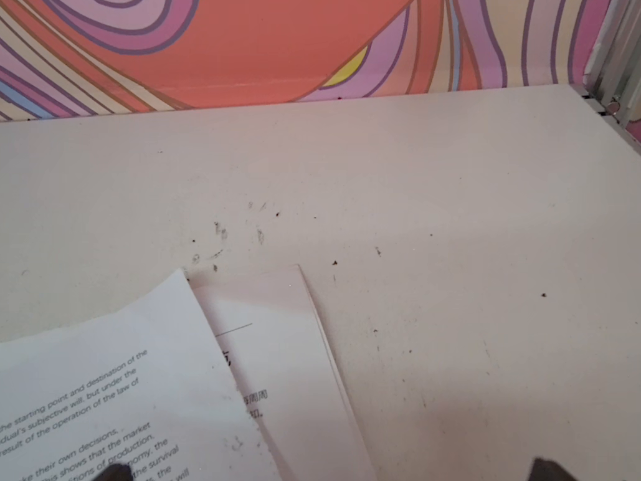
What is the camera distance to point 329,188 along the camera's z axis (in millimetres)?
292

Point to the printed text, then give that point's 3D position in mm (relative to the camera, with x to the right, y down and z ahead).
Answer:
(6, 452), at (-133, 84, 179)

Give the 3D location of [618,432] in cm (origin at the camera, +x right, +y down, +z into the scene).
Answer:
(12.4, 7.5, 17.1)

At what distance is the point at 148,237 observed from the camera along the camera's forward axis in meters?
0.269

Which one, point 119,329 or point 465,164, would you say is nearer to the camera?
point 119,329

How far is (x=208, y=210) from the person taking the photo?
0.931 ft

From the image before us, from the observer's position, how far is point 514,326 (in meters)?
0.209

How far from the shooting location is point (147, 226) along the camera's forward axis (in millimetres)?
275

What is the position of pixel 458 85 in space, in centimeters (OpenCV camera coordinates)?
(13.3, -14.1, 40.6)

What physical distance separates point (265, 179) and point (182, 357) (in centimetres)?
14.1

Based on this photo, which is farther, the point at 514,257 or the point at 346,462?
the point at 514,257

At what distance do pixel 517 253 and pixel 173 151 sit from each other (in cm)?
26.0

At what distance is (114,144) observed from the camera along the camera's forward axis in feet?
1.133

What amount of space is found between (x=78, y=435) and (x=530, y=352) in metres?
0.208

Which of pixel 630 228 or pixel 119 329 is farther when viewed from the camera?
pixel 630 228

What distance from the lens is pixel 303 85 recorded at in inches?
15.87

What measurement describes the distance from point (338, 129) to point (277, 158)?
5.9 centimetres

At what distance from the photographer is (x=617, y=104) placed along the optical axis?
387 mm
